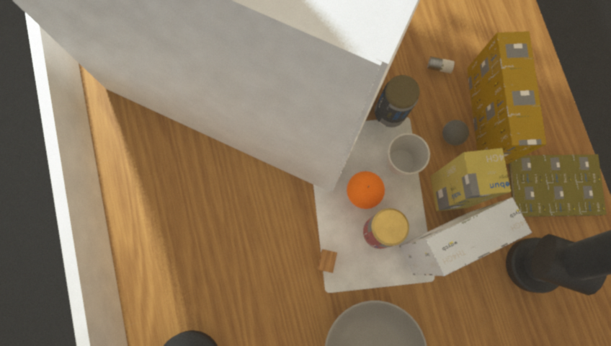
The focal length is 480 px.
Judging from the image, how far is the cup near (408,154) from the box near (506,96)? 0.220 m
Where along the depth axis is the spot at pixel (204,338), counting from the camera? 0.881 m
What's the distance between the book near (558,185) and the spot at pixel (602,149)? 1.171 m
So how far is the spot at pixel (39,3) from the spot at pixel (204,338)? 0.603 m
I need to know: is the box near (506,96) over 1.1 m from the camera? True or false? False
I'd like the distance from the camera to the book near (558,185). 0.968 m
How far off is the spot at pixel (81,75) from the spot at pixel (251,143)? 0.433 m
